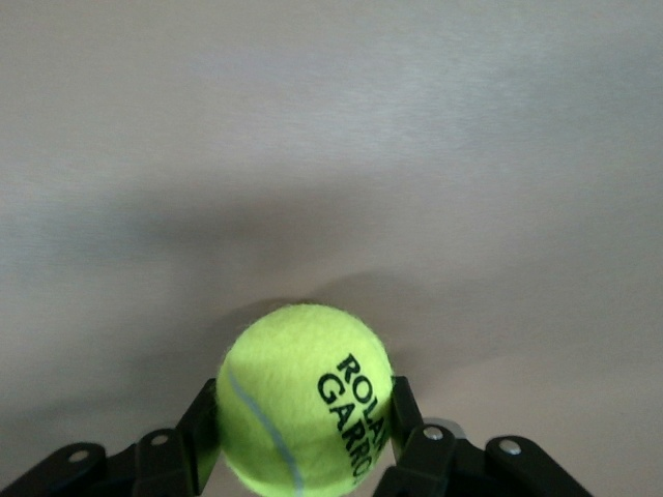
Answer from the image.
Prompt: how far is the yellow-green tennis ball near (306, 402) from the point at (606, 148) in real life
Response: Roughly 158 mm

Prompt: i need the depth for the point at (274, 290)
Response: Roughly 172 mm

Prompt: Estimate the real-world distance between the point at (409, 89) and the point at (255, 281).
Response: Roughly 100 mm

